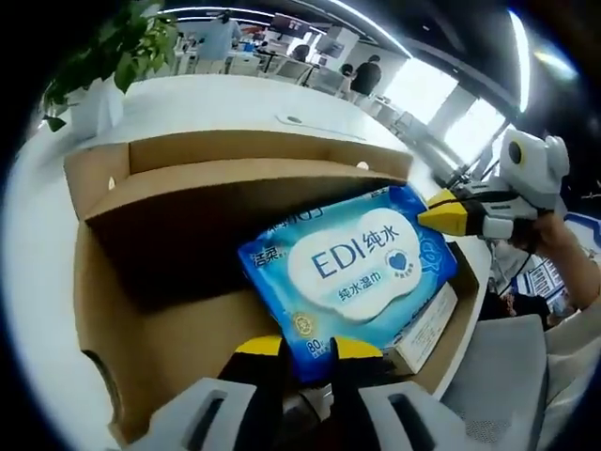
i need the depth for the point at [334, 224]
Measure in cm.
Roughly 14.7 centimeters.

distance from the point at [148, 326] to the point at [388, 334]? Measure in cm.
Roughly 17.4 centimeters.

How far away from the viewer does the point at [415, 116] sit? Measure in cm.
Roughly 324.9 centimeters.

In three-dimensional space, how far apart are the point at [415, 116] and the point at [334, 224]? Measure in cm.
Roughly 482.4 centimeters.

